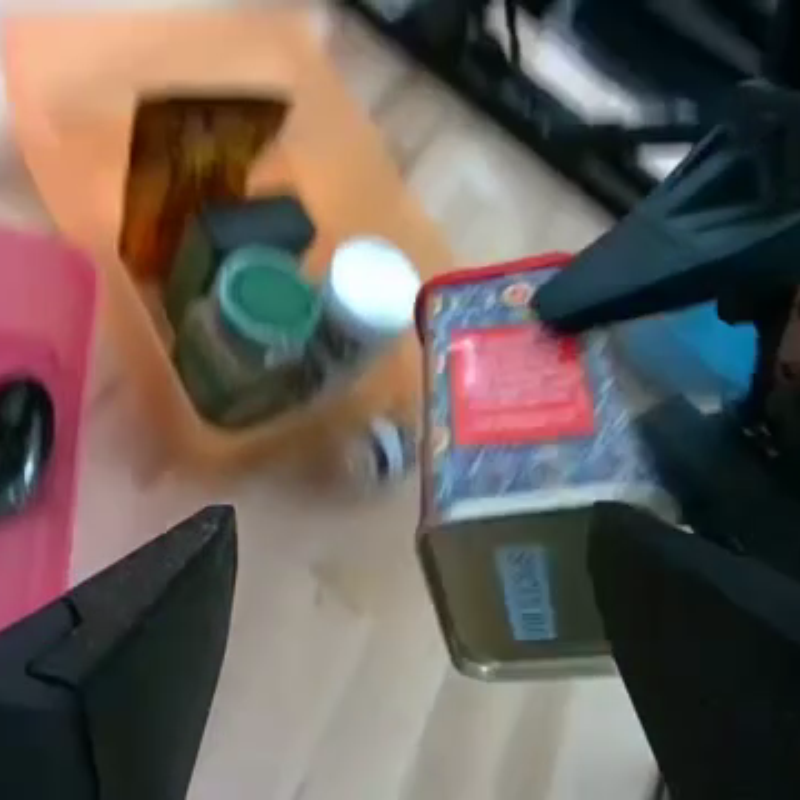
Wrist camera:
**If the gripper sweeps from the far right of the camera view to the far left, does it pass the spice jar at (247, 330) before or after passing its current position?**
after

**If a rail moved the gripper sideways until it reached the spice jar, would it carry the gripper right or left in the camera image?**
left

**If the orange bin at (85, 58) were pushed sideways toward the image's middle, would it go right or left?**
right

**A vertical line starts at the photo's centre and slides sideways. To reach a side edge without ever crossing the orange bin at (85, 58), which way should it slide, left or right?**
right

